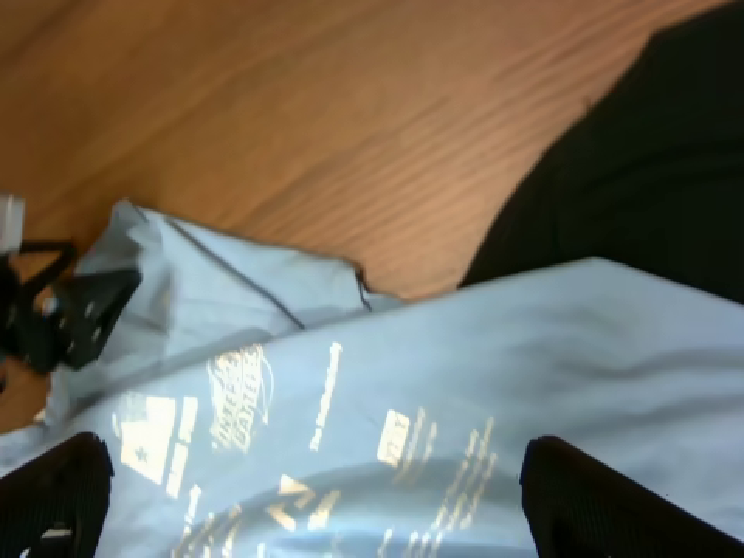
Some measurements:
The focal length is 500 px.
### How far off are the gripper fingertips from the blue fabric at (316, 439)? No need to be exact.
0.33 metres

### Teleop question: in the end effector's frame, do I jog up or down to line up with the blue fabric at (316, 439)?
down

